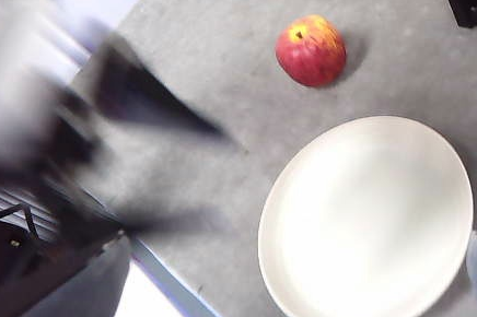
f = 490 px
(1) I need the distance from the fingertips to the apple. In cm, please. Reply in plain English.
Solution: The apple lies roughly 40.4 centimeters from the fingertips.
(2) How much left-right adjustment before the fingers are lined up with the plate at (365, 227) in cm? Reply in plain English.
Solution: The left-right offset of the plate with respect to the end effector is 5.0 centimeters right.
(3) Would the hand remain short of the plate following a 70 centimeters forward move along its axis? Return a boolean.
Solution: false
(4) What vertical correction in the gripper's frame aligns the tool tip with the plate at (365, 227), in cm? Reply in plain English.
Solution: In the gripper's own frame, the vertical correction needed to align with the plate at (365, 227) is 15.3 centimeters down.
